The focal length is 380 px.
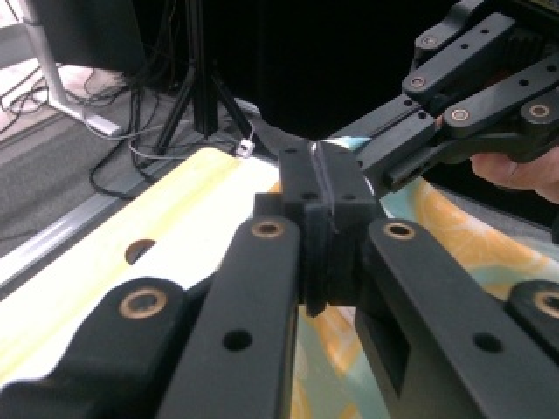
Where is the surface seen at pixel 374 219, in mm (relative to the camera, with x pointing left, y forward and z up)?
(-22, 88, -2)

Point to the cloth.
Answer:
(456, 250)

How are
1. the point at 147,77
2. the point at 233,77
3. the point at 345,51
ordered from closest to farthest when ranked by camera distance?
1. the point at 345,51
2. the point at 233,77
3. the point at 147,77

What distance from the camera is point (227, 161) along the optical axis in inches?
27.22

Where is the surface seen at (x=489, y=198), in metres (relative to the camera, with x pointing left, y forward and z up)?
(-0.770, 1.366, 0.042)

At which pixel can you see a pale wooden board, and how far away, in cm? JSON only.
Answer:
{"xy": [91, 280], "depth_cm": 49.7}

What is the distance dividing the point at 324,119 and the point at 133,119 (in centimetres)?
88.7

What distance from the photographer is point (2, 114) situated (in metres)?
1.71

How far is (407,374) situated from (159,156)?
1653 mm

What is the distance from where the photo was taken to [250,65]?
159.1cm

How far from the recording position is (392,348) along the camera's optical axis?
0.08 metres

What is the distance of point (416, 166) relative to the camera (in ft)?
0.48

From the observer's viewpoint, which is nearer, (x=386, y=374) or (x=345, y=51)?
(x=386, y=374)

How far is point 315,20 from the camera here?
133.3cm

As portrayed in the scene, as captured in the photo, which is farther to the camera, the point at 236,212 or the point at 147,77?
the point at 147,77

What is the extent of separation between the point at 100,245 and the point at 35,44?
1.45 meters

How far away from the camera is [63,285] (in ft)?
1.60

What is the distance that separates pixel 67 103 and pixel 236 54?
84.2 centimetres

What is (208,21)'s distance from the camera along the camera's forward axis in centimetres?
145.3
